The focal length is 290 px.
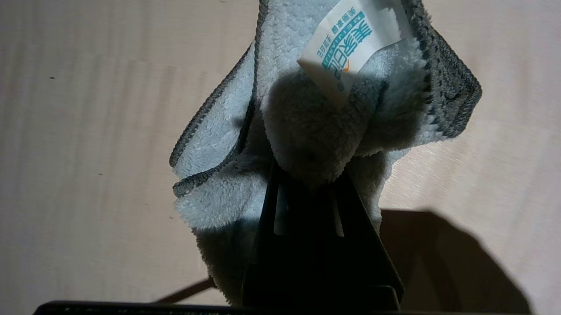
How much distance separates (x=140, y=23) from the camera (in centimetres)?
18.6

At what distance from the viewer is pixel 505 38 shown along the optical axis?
0.150 m

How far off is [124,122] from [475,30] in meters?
0.220

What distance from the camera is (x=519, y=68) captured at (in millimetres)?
150

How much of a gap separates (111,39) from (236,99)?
0.439ft

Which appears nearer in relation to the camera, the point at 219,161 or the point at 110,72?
the point at 219,161

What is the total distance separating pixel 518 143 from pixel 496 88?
0.032m

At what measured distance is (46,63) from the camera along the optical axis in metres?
0.202

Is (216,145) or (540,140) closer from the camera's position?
(216,145)

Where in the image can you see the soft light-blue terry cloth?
[302,131]

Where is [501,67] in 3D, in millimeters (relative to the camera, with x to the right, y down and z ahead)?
(118, -50, 151)

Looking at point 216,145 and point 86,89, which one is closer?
point 216,145

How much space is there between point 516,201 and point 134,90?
0.242 m

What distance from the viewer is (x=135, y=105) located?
191 millimetres

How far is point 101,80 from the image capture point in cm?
19.5

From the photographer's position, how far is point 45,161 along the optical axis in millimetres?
207

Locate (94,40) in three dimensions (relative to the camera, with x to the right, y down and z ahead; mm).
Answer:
(-128, -84, 194)

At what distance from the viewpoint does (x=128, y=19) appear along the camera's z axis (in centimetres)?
18.8
